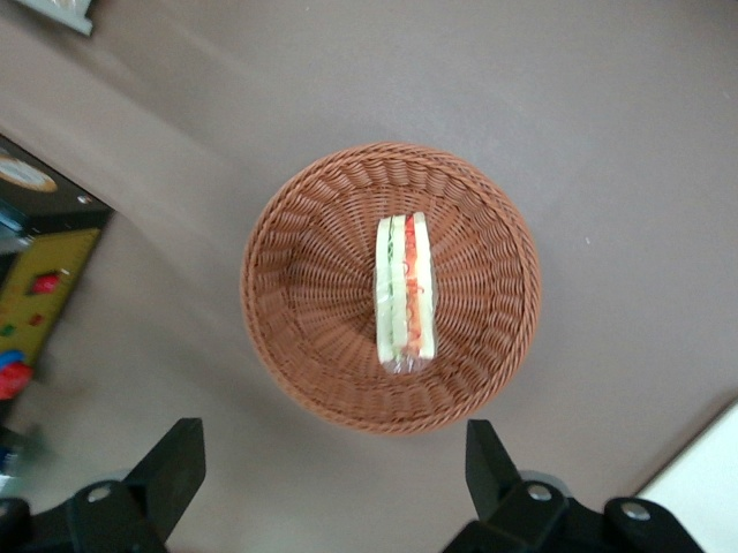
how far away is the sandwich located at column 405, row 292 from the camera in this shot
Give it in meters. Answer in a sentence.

The depth of the sandwich located at column 405, row 292 is 0.392 m.

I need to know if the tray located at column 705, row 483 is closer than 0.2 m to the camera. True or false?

False.

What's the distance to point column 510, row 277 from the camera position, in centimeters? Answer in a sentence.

Point column 510, row 277 has a depth from the camera of 44.1 cm.

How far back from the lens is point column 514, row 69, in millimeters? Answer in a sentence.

From the lens, point column 514, row 69 is about 433 mm away.

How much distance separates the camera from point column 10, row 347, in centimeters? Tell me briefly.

The depth of point column 10, row 347 is 46.0 cm.

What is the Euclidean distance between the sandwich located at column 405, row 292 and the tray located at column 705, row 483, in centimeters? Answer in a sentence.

Going straight from the sandwich located at column 405, row 292 to the tray located at column 705, row 483 covers 42.8 cm.

